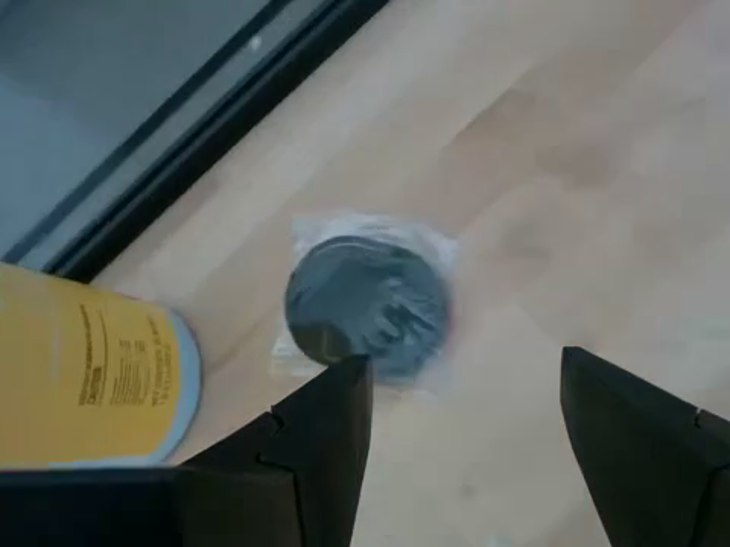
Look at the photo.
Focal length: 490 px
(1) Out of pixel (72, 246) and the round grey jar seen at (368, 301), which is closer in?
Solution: round grey jar seen at (368, 301)
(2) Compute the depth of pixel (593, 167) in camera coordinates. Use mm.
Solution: 255
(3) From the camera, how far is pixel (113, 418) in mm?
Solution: 249
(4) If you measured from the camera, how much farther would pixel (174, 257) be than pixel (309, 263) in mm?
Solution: 47
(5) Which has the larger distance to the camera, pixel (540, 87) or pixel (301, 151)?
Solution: pixel (301, 151)
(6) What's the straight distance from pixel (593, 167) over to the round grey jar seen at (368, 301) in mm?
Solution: 142
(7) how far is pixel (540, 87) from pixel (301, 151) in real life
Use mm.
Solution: 153
